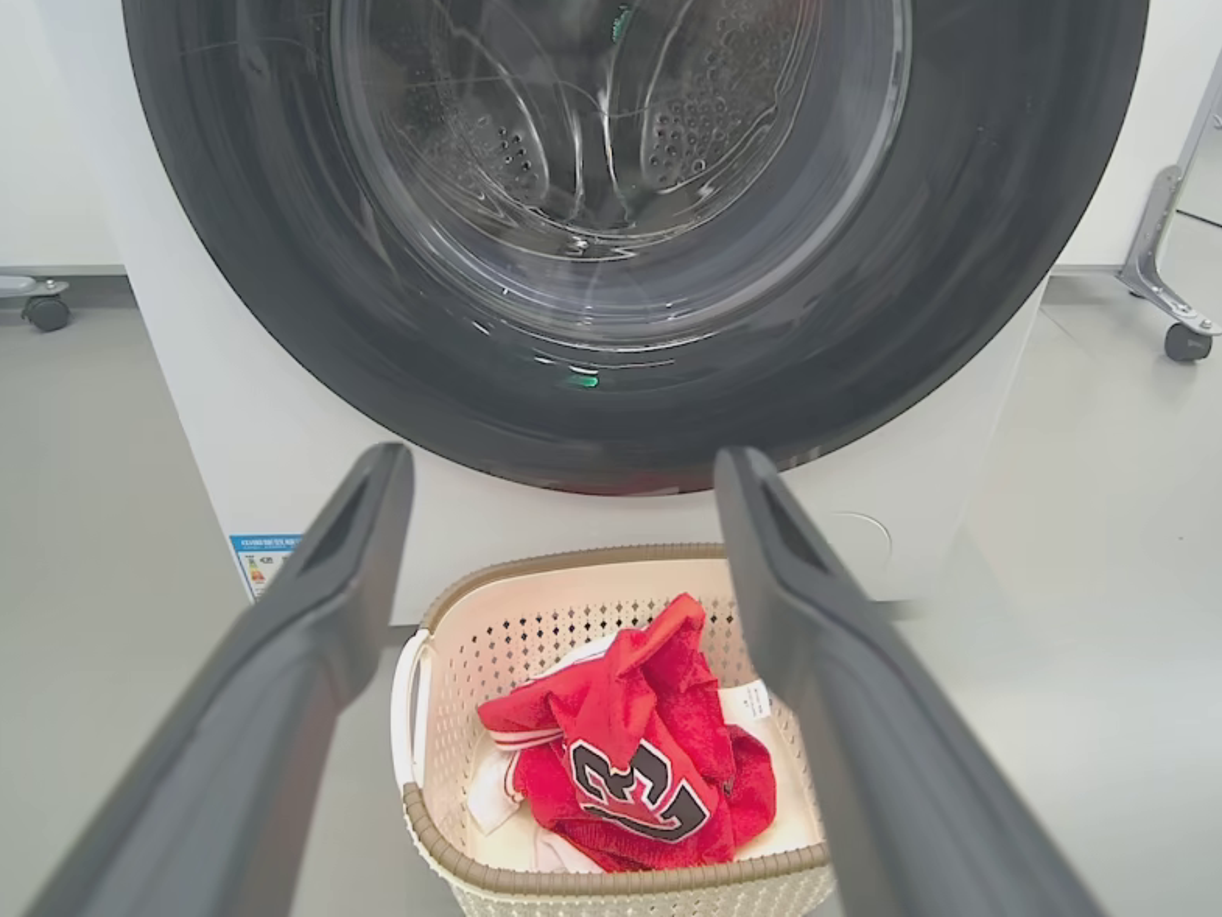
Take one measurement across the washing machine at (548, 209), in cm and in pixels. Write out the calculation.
True size ≈ 50.7 cm
Edges: (109, 209), (1084, 209)
Size in pixels = 1084 − 109 = 975 px
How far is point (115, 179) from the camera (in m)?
0.41
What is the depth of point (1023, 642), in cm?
65.0
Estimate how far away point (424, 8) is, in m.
0.41
